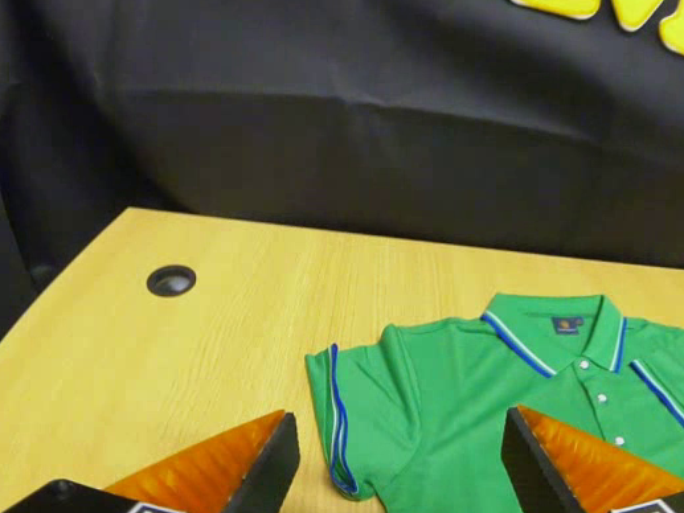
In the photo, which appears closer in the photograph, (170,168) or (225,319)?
(225,319)

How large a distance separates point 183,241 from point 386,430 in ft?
1.11

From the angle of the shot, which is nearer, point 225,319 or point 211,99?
point 225,319

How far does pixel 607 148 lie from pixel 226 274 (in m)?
0.47

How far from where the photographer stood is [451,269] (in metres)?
0.46

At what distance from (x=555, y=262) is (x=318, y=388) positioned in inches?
14.09

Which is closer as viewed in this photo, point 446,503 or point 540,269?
point 446,503

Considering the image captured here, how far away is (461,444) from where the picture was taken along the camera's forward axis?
259 millimetres

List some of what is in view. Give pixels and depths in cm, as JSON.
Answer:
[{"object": "light wooden tabletop", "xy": [119, 362], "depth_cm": 30.8}]

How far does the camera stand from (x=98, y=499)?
72 mm

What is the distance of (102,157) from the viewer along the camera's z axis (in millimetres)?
485

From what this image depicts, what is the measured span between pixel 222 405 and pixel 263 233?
0.27m

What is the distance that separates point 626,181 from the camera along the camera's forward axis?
1.448 feet

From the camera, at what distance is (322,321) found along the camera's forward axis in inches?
14.85

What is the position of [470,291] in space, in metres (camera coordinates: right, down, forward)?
(0.134, 0.042, 0.429)

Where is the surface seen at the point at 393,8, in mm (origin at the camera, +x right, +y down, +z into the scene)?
(42, -289, 363)

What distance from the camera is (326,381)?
0.31 m

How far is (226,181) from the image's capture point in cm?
49.9
